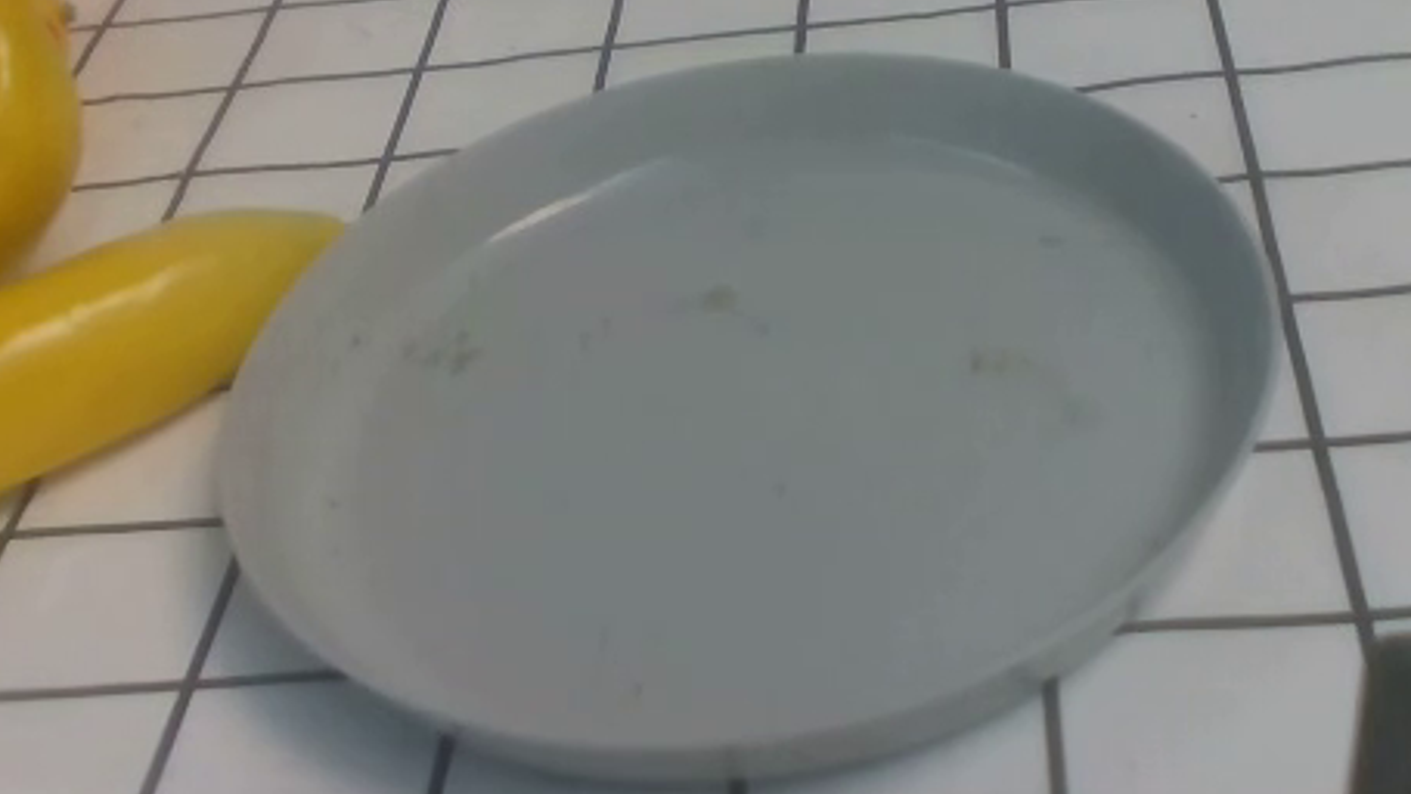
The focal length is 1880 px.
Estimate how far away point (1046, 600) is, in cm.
30.9
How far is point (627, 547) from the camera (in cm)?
33.4
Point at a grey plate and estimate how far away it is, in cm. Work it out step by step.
Location: (742, 410)
Opposite edges: (217, 460), (1269, 379)
Size in pixels = sqrt((1269 - 217)**2 + (460 - 379)**2) = 1055 px
Actual size ~ 18.9 cm
Distance = focal length * actual size / size in pixels = 1880 * 18.9 / 1055 = 33.7 cm
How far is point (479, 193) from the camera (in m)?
0.404
